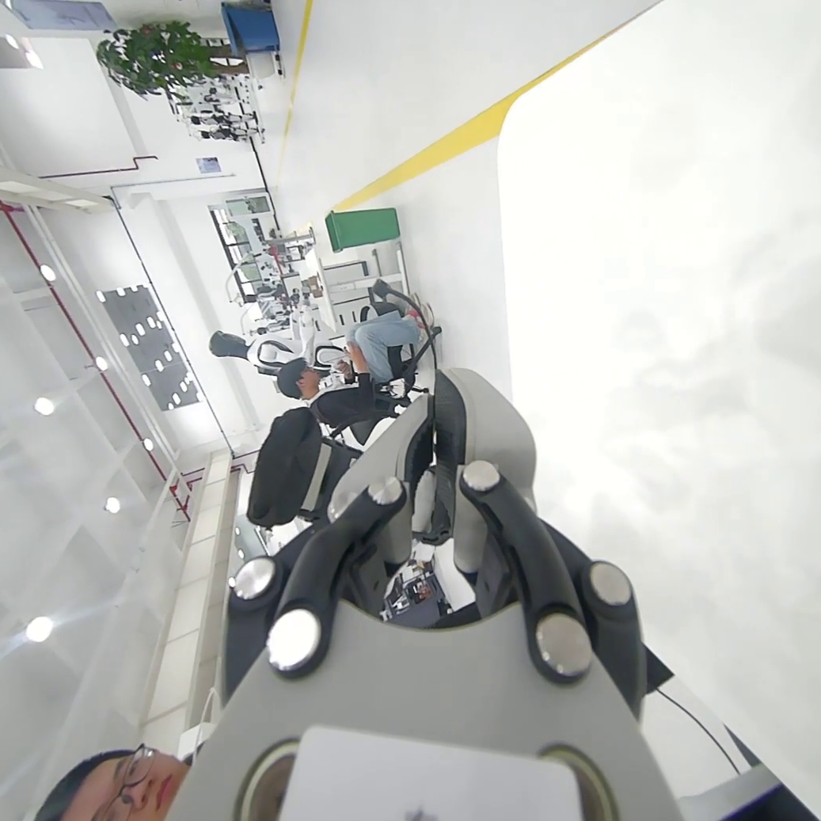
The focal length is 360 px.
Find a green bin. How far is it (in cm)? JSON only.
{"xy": [360, 227], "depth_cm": 238.2}
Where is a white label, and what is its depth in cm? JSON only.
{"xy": [354, 782], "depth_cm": 4.3}
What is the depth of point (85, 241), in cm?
581.3
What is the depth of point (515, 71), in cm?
119.2
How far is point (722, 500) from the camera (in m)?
0.281
